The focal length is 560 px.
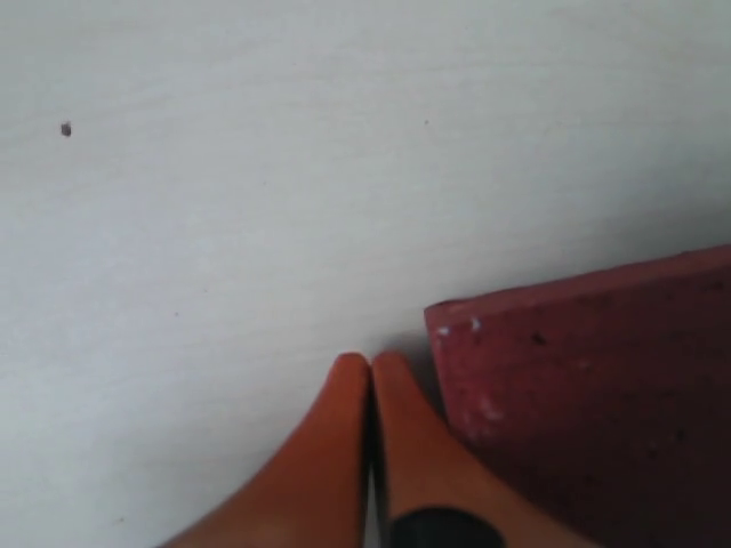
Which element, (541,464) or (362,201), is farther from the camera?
(362,201)

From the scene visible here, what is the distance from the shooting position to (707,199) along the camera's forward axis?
145 millimetres

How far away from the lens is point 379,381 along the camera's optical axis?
10.0 cm

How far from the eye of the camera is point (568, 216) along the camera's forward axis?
14.3cm

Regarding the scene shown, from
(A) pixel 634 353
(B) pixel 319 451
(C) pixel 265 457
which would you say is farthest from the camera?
(C) pixel 265 457

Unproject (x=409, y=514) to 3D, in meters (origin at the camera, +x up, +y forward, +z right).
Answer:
(-0.030, 0.064, 0.005)

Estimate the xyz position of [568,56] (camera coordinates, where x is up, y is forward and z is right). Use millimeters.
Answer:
(50, 148, 53)

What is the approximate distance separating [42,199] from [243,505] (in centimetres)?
10.3

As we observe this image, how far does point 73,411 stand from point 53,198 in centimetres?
5.1

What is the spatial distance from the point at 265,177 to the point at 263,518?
91mm

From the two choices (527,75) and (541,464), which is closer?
(541,464)

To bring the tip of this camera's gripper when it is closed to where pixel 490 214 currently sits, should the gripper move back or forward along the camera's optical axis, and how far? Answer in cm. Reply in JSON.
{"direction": "forward", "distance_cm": 2.2}

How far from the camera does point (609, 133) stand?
14.6 cm

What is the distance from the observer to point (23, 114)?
0.454 feet

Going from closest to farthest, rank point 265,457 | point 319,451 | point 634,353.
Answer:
1. point 319,451
2. point 634,353
3. point 265,457

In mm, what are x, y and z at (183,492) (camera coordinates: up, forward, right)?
(-56, 130, -41)

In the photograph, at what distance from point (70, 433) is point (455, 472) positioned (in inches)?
3.87

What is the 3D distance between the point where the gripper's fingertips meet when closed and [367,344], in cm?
1.9

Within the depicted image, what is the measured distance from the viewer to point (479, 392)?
0.099m

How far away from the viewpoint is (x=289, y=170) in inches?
5.53

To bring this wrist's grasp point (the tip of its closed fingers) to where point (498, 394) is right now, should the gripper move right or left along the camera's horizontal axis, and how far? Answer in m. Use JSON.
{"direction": "right", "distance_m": 0.022}

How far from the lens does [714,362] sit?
10.0 centimetres

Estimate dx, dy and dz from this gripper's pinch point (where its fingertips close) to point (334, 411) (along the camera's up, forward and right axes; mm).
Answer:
(5, -29, -7)

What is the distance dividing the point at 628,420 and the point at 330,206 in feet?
0.260

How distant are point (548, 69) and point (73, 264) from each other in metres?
0.128

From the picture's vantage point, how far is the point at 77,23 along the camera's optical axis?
142 millimetres

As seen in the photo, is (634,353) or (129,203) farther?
(129,203)
